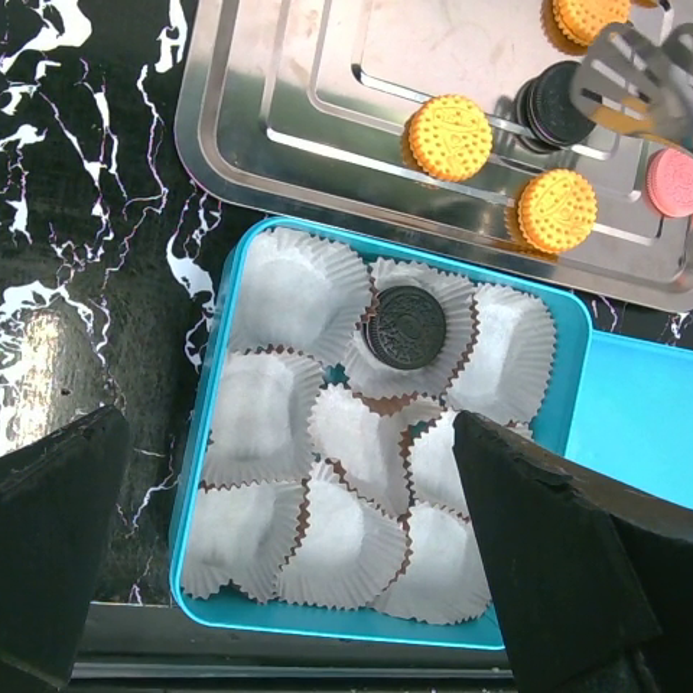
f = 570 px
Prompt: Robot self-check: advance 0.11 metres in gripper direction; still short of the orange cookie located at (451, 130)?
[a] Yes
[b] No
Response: a

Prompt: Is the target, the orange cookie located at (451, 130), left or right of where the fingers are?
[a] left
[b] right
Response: b

